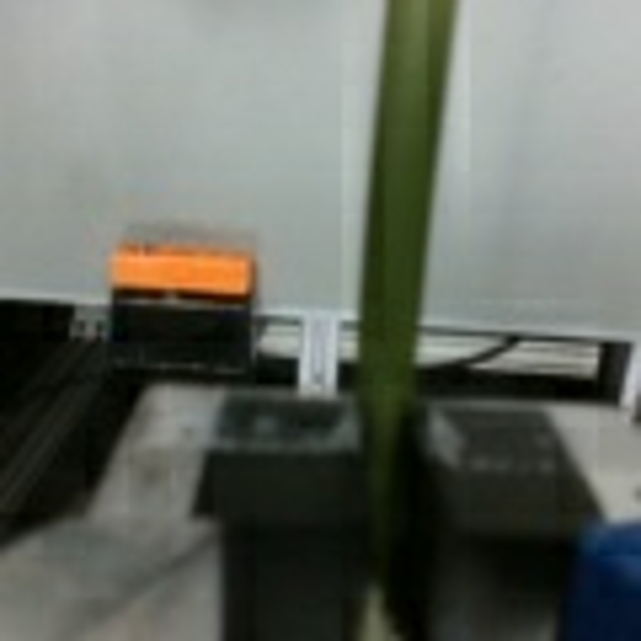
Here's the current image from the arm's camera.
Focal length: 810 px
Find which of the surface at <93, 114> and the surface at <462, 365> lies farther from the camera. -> the surface at <462, 365>
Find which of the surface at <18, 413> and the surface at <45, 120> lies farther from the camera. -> the surface at <18, 413>
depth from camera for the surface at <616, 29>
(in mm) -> 318 mm
